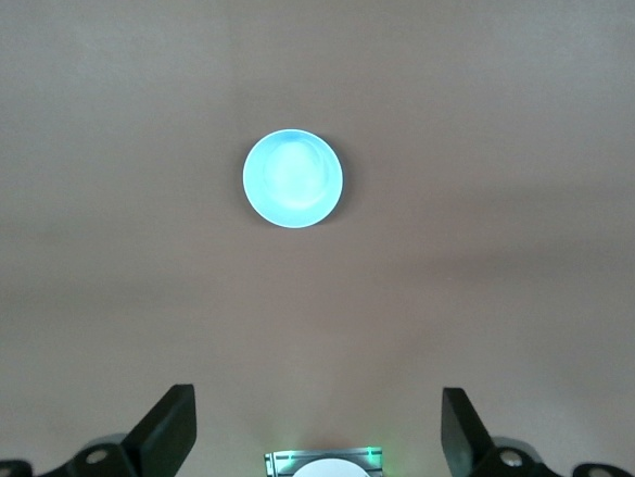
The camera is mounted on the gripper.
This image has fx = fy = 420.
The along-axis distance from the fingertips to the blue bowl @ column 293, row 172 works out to 0.400 m.
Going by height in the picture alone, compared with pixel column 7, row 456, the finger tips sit higher.
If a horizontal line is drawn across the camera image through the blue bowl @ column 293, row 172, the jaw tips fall below it.
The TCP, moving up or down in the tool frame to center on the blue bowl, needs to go 0.108 m up.
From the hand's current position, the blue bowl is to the left.
